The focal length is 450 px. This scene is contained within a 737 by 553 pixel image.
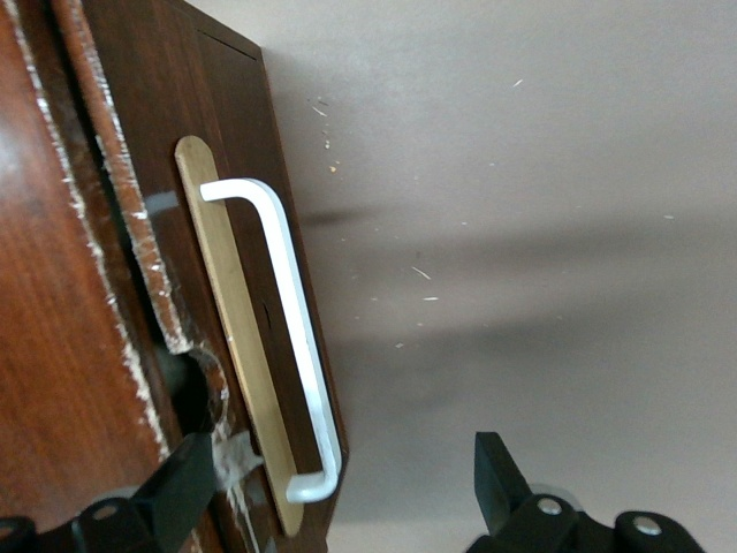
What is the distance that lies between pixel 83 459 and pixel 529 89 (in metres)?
0.328

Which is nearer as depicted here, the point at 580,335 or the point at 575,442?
the point at 580,335

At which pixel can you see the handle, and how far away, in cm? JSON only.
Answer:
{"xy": [327, 442], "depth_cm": 21.1}

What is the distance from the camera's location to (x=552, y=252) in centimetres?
33.5

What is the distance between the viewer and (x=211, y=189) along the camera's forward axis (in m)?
0.192

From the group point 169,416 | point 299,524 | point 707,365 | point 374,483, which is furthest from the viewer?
point 374,483

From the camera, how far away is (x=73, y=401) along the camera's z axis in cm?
16.8

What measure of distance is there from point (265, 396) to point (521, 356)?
226 millimetres

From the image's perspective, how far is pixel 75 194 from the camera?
0.144 m

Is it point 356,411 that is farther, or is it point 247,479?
point 356,411

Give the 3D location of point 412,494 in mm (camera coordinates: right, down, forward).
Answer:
(38, 197, 411)

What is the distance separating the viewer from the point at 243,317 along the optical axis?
20.7 centimetres

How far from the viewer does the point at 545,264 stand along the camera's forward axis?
0.338 meters

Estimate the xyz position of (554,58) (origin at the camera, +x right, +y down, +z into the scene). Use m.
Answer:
(0.123, -0.150, 0.298)

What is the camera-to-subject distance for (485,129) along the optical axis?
1.039 feet

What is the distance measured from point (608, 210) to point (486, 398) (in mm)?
176

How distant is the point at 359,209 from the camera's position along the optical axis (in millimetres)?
344

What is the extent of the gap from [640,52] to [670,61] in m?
0.020
